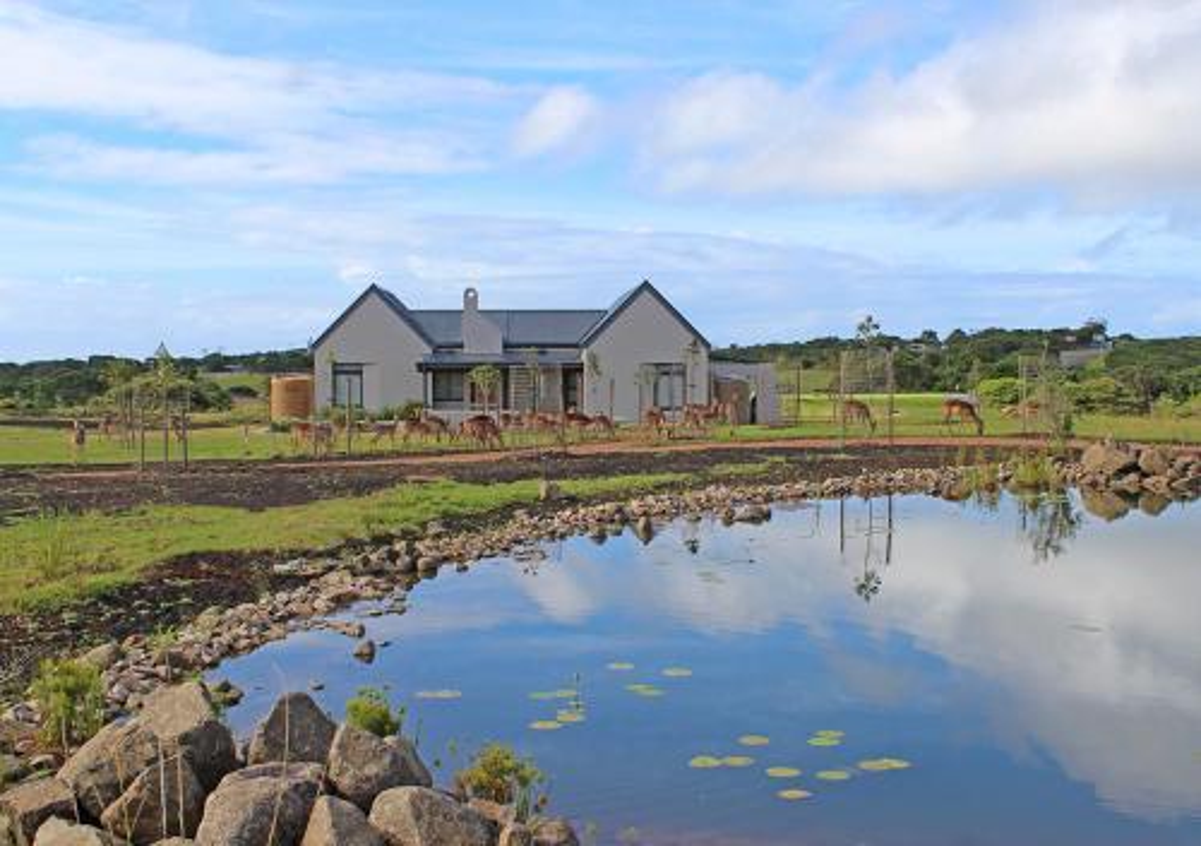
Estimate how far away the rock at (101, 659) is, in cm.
995.3
